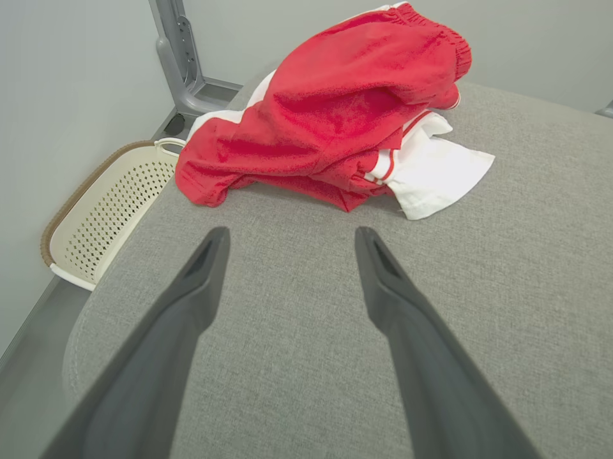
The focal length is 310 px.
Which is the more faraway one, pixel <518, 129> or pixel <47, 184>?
Pixel <47, 184>.
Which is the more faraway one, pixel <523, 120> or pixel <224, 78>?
Pixel <224, 78>.
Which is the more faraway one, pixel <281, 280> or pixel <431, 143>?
Pixel <431, 143>.
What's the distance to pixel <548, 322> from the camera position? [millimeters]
Around 239 mm.
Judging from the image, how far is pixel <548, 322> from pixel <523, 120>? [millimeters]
Around 248 mm.
